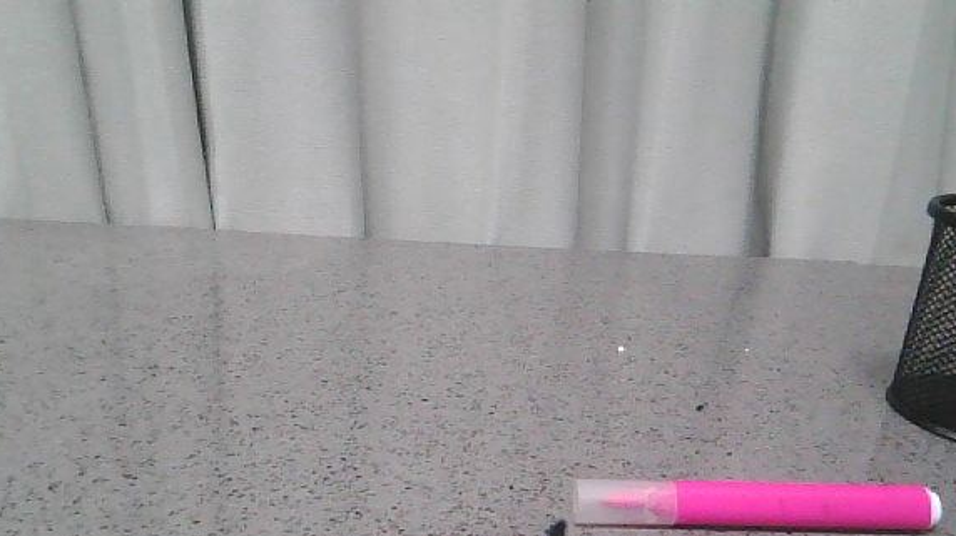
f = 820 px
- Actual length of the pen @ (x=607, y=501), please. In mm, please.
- I'd guess 131 millimeters.
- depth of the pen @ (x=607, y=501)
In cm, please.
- Depth: 28.5 centimeters.
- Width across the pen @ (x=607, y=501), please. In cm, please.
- Somewhere near 1.5 centimeters.
